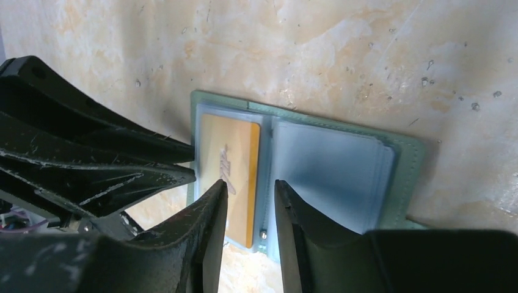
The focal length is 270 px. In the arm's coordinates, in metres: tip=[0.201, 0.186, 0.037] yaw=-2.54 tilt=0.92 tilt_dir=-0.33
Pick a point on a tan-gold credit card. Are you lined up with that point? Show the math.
Tan-gold credit card: at (229, 135)
Going straight down, the gripper lands at: (276, 175)
Gap right in the image ≈ -0.033 m
Gap up in the image ≈ 0.024 m
Image right, in the arm's axes = (cos(yaw), sin(yaw)) = (cos(-2.54), sin(-2.54)) = (-0.824, -0.566)
Image up, in the arm's axes = (-sin(yaw), cos(yaw)) = (0.566, -0.824)
Move = gap right × image right + gap up × image up = -0.033 × (-0.824, -0.566) + 0.024 × (0.566, -0.824) = (0.041, -0.001) m
Goal = tip + move = (0.201, 0.186) + (0.041, -0.001) = (0.242, 0.185) m
Length of the move = √(0.041² + (-0.001)²) = 0.041 m
Lined up (within 0.02 m)? 0.041 ≥ 0.02, so no
